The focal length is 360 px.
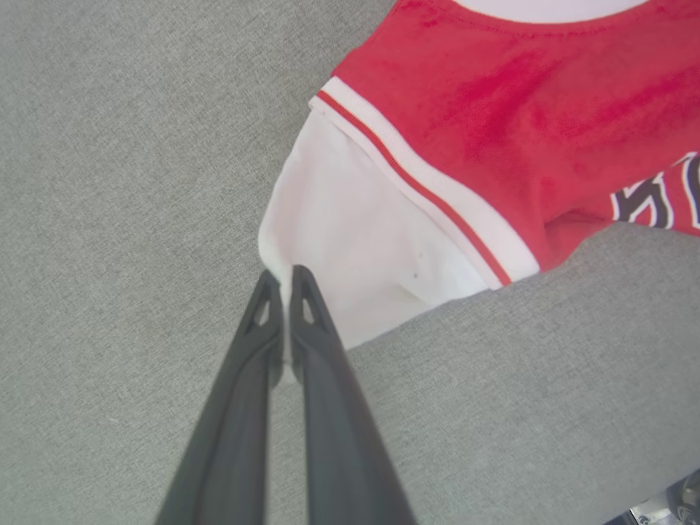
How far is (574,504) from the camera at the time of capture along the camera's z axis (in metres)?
0.218

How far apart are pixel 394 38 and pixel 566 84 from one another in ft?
0.267

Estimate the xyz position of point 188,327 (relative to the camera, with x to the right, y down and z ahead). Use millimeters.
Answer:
(-91, 37, 193)

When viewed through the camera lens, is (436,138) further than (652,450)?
No

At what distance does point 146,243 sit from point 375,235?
0.129m

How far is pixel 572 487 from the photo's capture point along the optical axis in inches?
8.45

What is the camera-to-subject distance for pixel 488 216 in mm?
163

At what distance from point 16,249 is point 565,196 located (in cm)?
30.3

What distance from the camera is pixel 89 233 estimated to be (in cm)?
19.0

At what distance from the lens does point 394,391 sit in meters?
0.196

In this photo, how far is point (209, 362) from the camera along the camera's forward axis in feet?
0.637

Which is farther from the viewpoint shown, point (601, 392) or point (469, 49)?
point (601, 392)

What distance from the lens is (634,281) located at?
0.193 m

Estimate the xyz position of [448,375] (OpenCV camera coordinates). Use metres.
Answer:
(0.051, 0.059, 0.196)

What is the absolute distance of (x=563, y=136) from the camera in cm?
16.8

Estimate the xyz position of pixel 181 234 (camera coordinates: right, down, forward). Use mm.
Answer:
(-94, -16, 189)

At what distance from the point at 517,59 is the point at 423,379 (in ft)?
0.537

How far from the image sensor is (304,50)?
7.18 inches

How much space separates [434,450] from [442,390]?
36 mm

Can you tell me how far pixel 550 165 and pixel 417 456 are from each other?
16.2 cm
